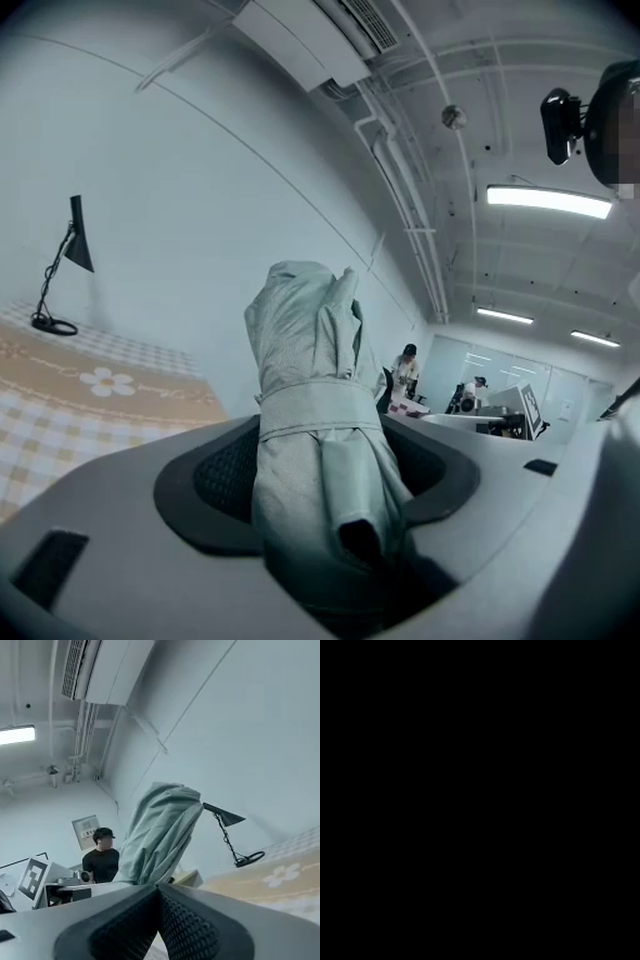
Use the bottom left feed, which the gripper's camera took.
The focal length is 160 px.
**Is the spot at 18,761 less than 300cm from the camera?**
yes

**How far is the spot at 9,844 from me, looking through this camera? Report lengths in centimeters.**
182.4

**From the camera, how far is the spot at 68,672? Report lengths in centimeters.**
117.7

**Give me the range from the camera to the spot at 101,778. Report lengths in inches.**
116.6

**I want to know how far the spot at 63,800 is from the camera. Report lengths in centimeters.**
247.6

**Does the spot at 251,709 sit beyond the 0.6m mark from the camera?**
yes

